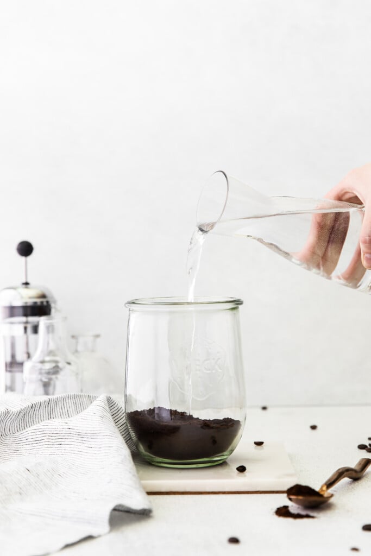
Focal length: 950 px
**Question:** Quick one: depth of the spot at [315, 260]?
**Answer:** The spot at [315, 260] sits 88.3 cm from the camera.

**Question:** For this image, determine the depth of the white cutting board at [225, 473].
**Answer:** The white cutting board at [225, 473] appears at a camera distance of 81.9 cm.

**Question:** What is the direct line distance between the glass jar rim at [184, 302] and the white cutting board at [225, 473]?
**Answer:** The distance of the glass jar rim at [184, 302] from the white cutting board at [225, 473] is about 15.3 cm.

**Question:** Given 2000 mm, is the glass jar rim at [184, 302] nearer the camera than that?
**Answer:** Yes.

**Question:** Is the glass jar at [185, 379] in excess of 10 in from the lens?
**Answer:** Yes.

